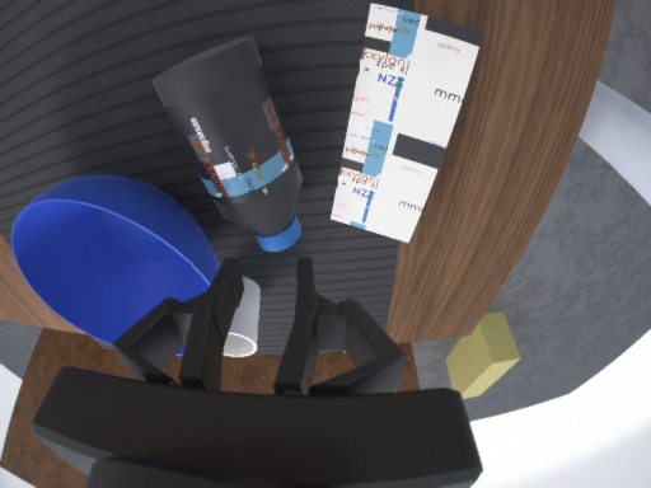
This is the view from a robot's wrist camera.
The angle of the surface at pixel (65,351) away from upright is 0°.
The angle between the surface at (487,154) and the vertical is 90°.
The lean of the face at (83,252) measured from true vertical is 38°.
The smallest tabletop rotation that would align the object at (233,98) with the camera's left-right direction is 76°.
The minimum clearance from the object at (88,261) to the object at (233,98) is 17 millimetres.
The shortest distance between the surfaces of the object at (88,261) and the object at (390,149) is 90 millimetres.
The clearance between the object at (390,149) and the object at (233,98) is 31 millimetres.
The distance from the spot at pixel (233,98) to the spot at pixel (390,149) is 104 millimetres.
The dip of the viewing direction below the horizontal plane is 46°.
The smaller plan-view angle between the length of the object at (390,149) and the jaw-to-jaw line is 82°.
